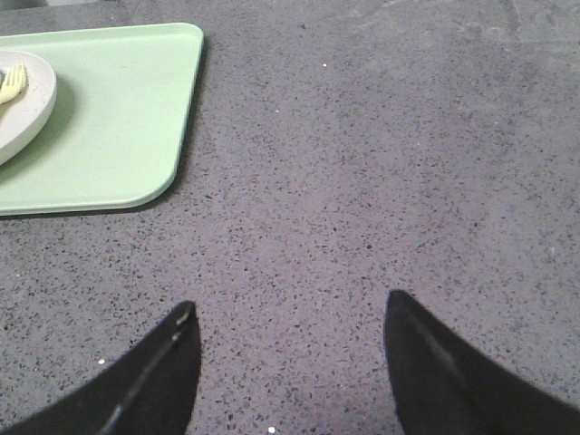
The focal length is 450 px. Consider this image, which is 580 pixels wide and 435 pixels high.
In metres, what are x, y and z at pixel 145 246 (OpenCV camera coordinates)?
(-0.098, 0.028, 0.309)

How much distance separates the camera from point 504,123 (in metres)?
0.363

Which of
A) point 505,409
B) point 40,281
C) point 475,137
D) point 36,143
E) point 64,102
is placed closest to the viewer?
point 505,409

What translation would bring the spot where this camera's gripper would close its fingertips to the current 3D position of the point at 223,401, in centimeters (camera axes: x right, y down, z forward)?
(-3.7, 7.0, 12.1)

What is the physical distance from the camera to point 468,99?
1.273 ft

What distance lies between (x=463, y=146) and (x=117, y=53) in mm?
365

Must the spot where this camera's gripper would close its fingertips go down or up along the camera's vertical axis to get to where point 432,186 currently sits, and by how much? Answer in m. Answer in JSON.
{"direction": "up", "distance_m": 0.047}

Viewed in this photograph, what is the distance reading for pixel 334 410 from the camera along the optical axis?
0.754 ft

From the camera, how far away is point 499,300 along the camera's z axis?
0.263 m

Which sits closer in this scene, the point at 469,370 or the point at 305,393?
the point at 469,370

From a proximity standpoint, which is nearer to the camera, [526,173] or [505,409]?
[505,409]

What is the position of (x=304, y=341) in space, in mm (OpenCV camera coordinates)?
(10, 77, 255)

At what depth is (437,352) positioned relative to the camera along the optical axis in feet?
0.272

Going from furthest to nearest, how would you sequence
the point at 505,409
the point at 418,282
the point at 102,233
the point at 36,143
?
the point at 36,143, the point at 102,233, the point at 418,282, the point at 505,409

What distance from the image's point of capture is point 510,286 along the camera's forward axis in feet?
0.879

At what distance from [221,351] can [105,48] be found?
381 mm

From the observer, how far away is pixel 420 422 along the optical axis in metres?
0.090

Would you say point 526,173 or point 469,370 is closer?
point 469,370

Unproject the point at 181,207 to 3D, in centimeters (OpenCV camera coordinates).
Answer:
(-7.8, 0.0, 33.0)

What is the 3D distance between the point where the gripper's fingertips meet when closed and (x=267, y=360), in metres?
0.144

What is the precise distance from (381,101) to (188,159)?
0.176 metres

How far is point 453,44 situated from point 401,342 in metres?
0.421

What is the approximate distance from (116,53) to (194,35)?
0.279ft

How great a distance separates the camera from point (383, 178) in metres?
0.334

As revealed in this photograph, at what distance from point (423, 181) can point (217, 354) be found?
0.620ft

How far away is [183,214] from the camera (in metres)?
0.325

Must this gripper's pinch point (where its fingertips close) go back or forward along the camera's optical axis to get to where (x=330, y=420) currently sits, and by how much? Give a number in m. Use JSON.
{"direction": "forward", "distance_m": 0.110}
